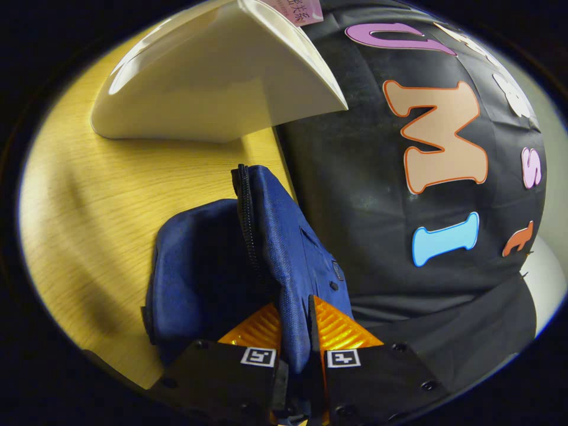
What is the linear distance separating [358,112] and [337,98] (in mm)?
366

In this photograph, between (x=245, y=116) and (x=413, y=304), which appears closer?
(x=245, y=116)

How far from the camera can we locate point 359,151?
0.475 m

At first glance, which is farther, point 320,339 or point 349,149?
point 349,149

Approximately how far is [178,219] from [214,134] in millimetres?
124

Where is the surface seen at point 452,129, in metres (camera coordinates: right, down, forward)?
(0.446, -0.270, 0.314)

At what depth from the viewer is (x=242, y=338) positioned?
0.253 ft

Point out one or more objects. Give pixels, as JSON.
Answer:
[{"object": "white bookshelf", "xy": [203, 89]}, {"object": "blue schoolbag", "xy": [280, 248]}, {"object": "wooden table", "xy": [84, 207]}]

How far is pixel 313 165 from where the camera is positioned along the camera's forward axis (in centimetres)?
54.3

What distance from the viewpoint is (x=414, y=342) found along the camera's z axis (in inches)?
19.32

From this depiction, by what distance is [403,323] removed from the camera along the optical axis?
1.963 feet

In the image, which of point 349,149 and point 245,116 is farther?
point 349,149

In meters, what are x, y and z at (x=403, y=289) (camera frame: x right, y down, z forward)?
(0.460, 0.341, 0.581)

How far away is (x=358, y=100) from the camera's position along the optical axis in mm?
408

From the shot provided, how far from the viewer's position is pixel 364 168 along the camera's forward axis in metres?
0.488

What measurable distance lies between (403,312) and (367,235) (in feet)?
1.571

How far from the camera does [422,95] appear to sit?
30.4 cm

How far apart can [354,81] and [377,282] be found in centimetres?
77.0
